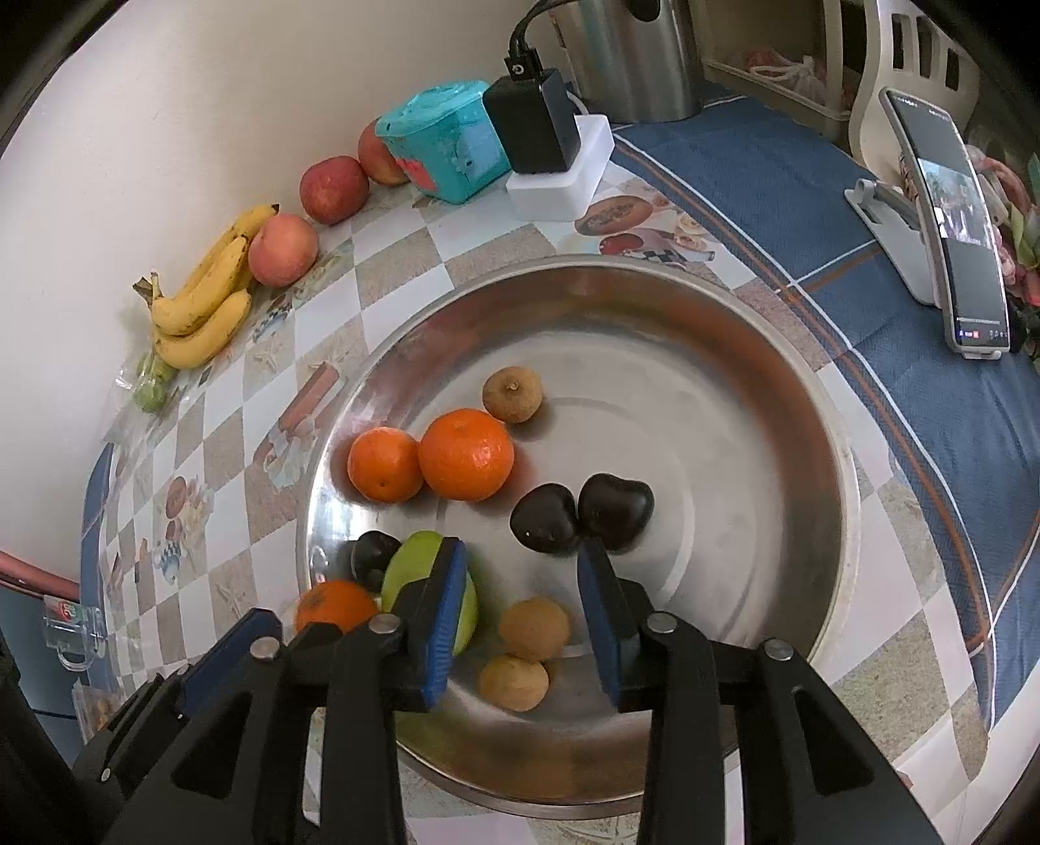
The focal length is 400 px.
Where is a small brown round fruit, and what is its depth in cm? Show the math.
Location: (511, 394)
Endpoints: (482, 395), (543, 395)
Size in pixels = 543 − 482 = 61 px
Physical size ≈ 2.6 cm
Distance = focal length × physical size / size in pixels = 400 × 2.6 / 61 = 17.0 cm
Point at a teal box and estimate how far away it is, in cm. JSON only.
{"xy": [442, 139], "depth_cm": 21.8}
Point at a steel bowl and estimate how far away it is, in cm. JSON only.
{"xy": [669, 385], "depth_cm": 16.9}
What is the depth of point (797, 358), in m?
0.12
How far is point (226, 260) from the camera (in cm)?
28.4
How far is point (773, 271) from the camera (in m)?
0.17
